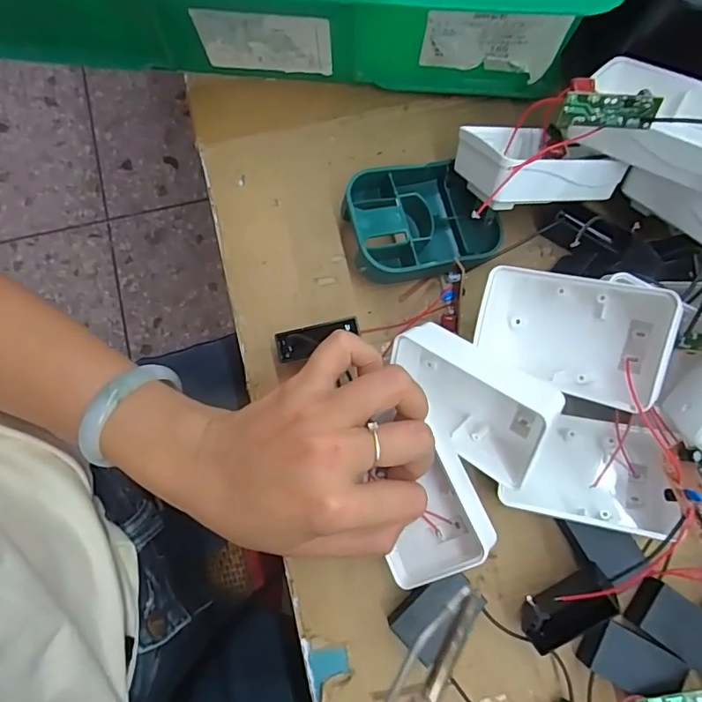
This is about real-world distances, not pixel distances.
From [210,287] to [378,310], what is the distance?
849 mm

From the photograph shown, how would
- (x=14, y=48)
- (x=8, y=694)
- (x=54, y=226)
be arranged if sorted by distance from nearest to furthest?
(x=8, y=694) < (x=14, y=48) < (x=54, y=226)

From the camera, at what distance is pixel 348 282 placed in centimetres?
33.0

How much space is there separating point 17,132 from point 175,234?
429 mm

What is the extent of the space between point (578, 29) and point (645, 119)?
82 millimetres

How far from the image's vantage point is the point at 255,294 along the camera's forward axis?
12.81 inches

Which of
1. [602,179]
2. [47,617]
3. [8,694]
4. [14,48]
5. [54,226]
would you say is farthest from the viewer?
[54,226]

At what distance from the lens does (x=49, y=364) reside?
285 millimetres

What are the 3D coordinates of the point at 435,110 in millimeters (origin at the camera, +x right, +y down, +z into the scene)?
(57, -164, 351)

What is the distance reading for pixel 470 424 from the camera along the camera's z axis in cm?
29.2

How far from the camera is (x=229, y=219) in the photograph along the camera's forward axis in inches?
13.14

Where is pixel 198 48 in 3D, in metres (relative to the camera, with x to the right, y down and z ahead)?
(-0.095, -0.188, 0.321)

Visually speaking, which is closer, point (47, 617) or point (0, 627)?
point (0, 627)

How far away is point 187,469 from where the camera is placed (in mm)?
251

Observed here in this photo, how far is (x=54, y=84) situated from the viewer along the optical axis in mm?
1175

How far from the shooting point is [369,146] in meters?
0.34

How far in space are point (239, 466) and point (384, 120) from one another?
24.8cm

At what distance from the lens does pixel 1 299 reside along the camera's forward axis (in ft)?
0.95

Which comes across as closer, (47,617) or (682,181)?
(47,617)

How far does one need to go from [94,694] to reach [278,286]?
24.9 centimetres

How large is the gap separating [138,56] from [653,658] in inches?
18.45

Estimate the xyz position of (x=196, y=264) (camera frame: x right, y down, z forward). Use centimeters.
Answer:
(-33.6, -18.9, 112.0)

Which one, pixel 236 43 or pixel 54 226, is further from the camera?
pixel 54 226
